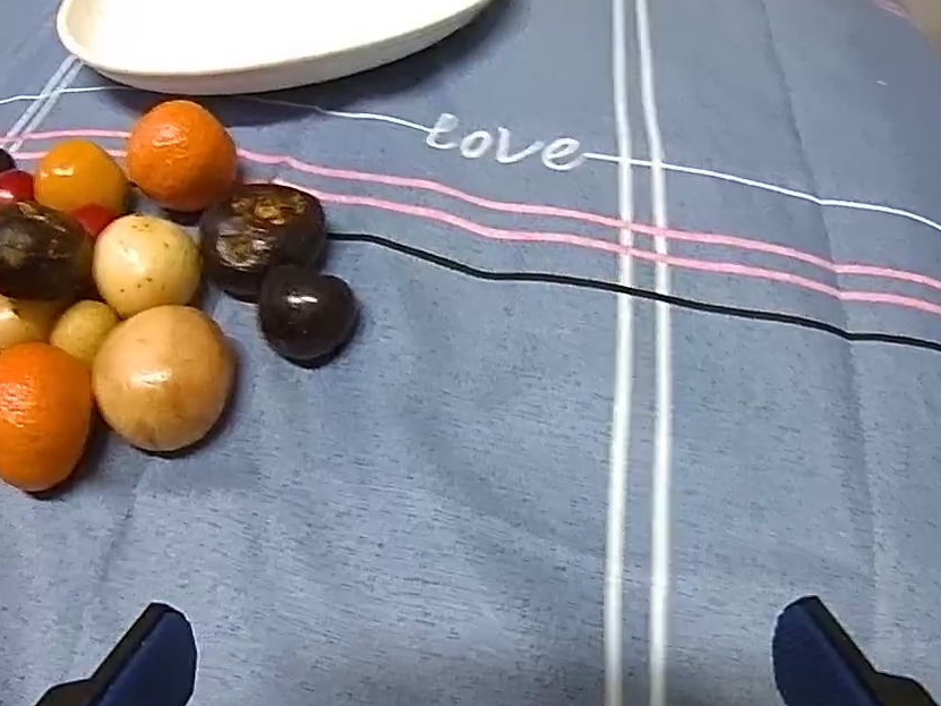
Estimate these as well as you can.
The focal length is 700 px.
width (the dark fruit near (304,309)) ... 3 cm
